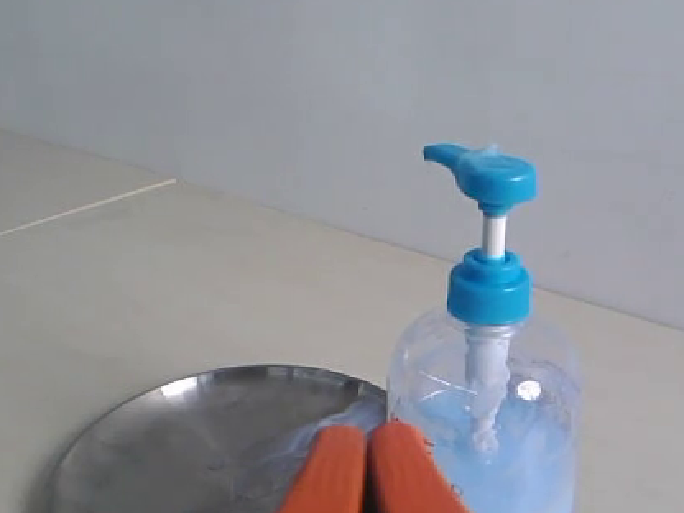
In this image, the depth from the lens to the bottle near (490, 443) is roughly 14 inches.
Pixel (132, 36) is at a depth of 41 inches.
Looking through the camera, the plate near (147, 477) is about 22 inches away.
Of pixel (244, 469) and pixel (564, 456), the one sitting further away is pixel (244, 469).
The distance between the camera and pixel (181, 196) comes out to 42 inches.
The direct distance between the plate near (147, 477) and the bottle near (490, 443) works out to 12 inches.
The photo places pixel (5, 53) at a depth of 49 inches.
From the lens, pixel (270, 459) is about 23 inches away.
